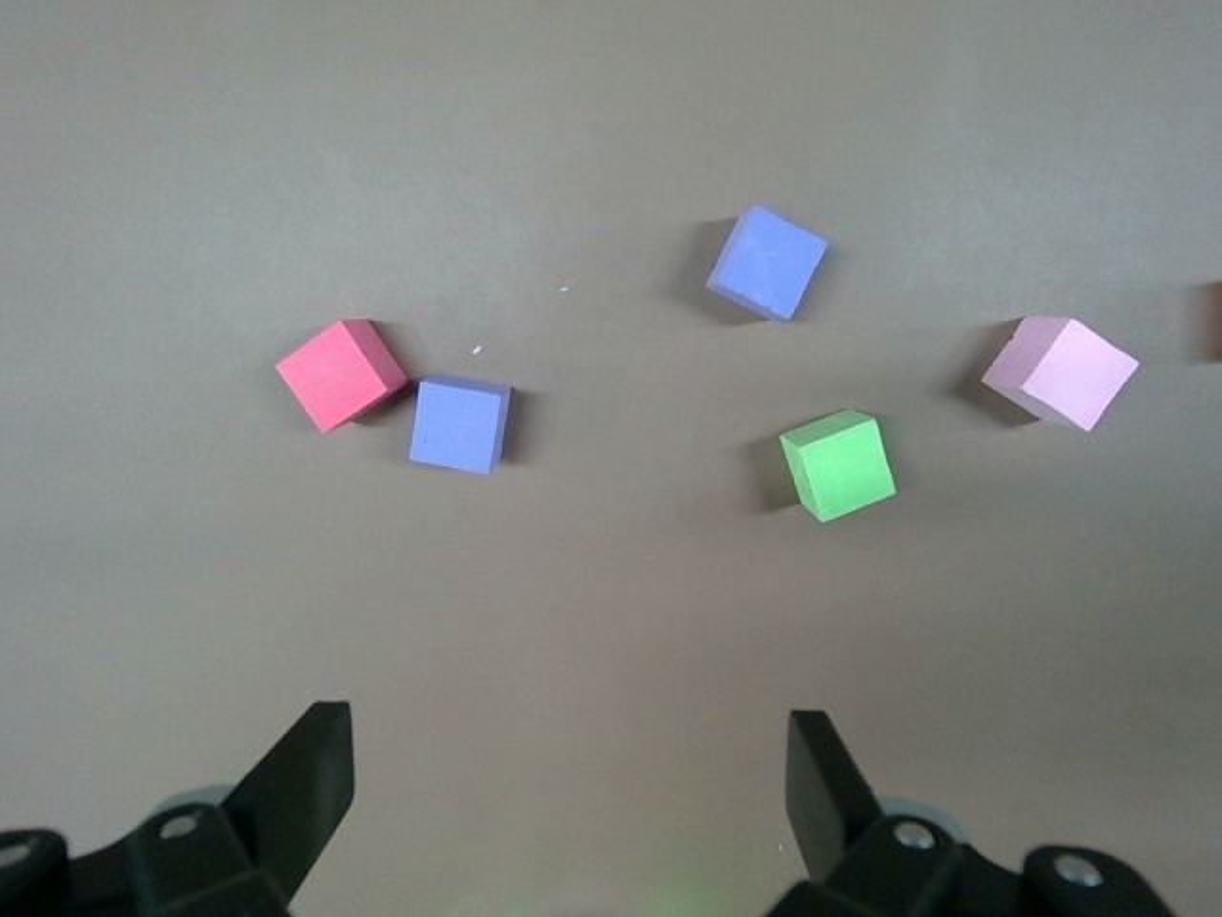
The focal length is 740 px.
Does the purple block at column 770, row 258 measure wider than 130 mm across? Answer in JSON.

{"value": false}

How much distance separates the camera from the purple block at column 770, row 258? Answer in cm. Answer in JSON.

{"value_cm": 51.3}

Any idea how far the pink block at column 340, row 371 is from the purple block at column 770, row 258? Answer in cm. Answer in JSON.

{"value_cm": 31.3}

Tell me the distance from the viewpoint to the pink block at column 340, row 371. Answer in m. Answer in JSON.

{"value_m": 0.527}

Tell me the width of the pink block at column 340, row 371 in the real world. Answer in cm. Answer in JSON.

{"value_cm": 7.5}

